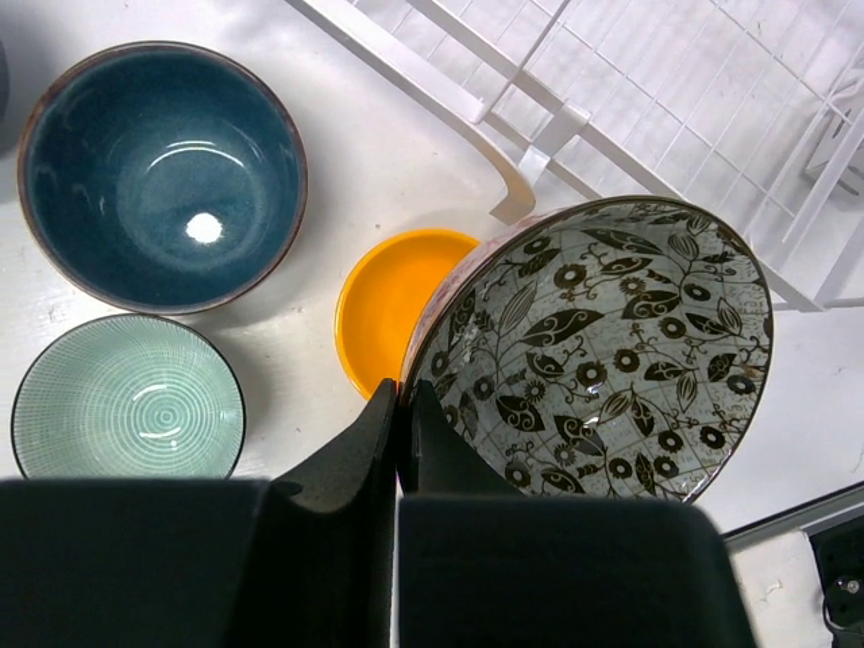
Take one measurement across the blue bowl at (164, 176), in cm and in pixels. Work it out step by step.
Physical size ≈ 13.9 cm
Opposite edges: (162, 43), (162, 313)
Apparent size = 313 - 43 = 270 px
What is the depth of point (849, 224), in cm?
41.9
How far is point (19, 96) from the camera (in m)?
0.315
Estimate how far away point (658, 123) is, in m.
0.393
